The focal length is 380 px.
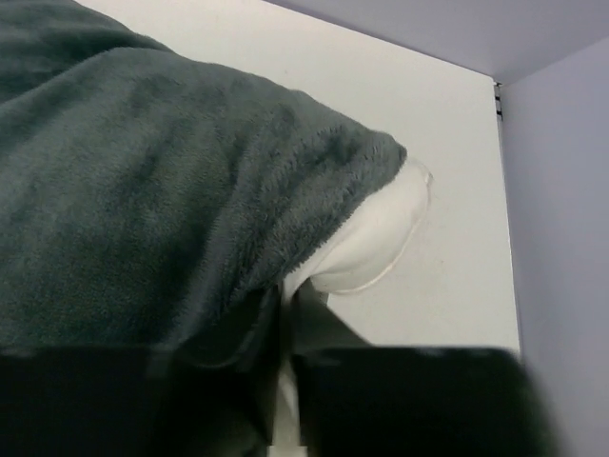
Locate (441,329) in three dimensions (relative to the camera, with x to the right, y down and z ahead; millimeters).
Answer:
(213, 149, 572)

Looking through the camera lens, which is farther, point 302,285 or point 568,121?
point 568,121

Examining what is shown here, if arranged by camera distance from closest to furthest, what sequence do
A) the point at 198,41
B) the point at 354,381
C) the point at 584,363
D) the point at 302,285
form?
the point at 354,381, the point at 302,285, the point at 198,41, the point at 584,363

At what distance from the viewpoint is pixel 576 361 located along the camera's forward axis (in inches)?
25.07

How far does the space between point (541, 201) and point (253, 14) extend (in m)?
0.592

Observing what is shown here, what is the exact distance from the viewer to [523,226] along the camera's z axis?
0.716 meters

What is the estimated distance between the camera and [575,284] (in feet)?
2.095

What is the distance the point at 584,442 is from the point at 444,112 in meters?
0.608

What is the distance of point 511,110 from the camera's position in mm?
741

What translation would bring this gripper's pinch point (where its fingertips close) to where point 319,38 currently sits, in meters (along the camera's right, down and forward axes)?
(0.029, -0.299, 0.391)

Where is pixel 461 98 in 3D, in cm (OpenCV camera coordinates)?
(29.1, -24.5, 67.9)

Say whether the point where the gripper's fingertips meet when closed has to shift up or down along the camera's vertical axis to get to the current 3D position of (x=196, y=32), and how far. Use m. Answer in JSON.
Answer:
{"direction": "up", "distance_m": 0.260}

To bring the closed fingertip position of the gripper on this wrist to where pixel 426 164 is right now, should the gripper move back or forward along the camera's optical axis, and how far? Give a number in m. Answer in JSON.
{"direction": "forward", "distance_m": 0.461}

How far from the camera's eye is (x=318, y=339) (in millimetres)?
80

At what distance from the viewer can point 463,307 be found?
605 mm

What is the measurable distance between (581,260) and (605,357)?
15.9 cm

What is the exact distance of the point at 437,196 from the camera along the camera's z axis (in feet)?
2.001

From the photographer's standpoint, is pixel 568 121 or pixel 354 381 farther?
pixel 568 121

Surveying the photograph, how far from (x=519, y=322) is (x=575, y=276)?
4.90 inches

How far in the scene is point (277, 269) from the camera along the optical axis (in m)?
0.121

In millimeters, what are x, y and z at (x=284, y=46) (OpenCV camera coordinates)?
(-24, -256, 510)

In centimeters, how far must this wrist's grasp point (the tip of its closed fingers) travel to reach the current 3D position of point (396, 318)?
42.2

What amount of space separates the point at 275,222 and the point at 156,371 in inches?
3.83

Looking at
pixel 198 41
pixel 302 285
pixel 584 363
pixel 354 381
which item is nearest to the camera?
pixel 354 381

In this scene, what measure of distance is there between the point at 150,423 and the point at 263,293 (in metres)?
0.084

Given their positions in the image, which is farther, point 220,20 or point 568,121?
point 568,121

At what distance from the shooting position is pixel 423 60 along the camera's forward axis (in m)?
0.643
